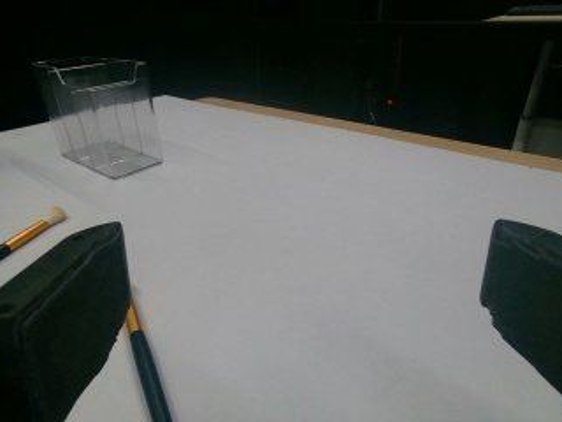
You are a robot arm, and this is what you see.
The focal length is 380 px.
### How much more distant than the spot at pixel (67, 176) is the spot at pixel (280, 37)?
117.8 cm.

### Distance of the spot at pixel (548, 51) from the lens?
133.5 cm.

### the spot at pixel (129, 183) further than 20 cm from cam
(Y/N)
Y.

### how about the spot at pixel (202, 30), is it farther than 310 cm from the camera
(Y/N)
N.

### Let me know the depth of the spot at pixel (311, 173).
37.0 cm.

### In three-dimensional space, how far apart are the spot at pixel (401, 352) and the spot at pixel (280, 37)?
158.5 cm.

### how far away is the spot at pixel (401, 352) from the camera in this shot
17.7 cm.

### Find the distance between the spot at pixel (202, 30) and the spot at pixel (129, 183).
130.4 cm.

